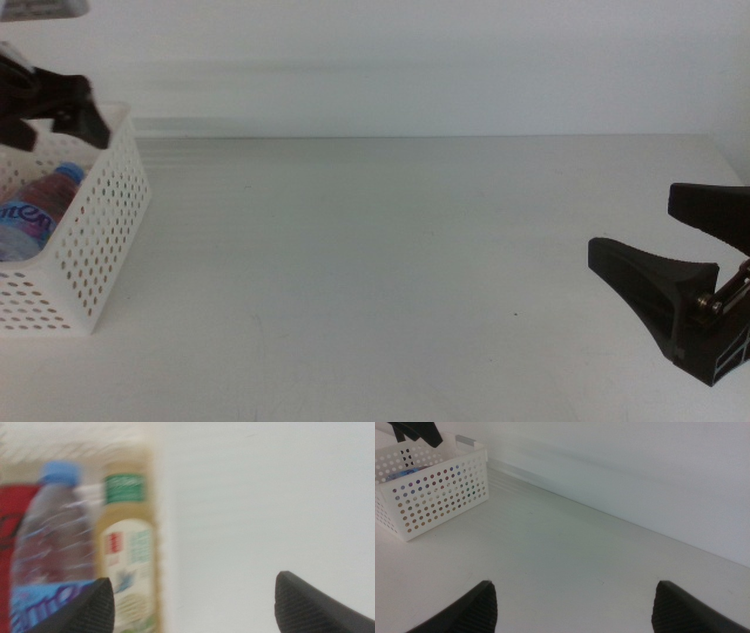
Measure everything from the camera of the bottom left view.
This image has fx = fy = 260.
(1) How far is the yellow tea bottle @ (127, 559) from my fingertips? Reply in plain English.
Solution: Straight-line range from the fingertips to the yellow tea bottle @ (127, 559): 14.4 cm.
